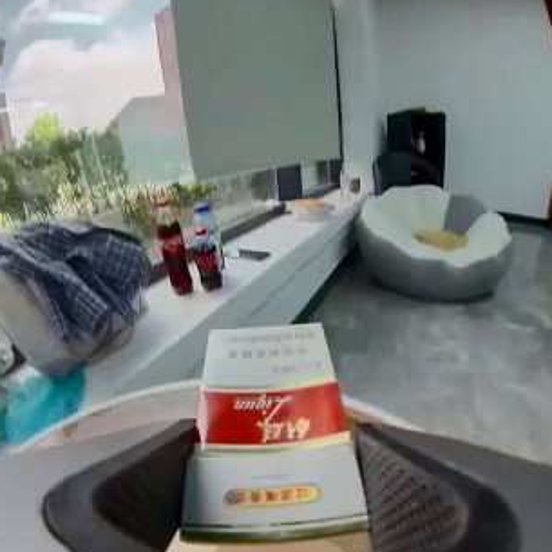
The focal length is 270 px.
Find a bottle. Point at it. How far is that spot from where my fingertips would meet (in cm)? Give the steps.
Where the fingertips would meet: at (257, 423), depth: about 10.7 cm
Bottle: at (171, 243), depth: about 62.4 cm
Forward = object depth - fingertip depth = 62.4 - 10.7 = 51.7 cm
Right of the fingertips: about -24.1 cm
Down from the fingertips: about -17.6 cm
Total distance = sqrt(forward^2 + right^2 + down^2) = sqrt(51.7^2 + (-24.1)^2 + (-17.6)^2) = 59.7 cm
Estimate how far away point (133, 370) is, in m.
0.453
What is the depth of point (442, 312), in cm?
116.3
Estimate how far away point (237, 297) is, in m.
0.688
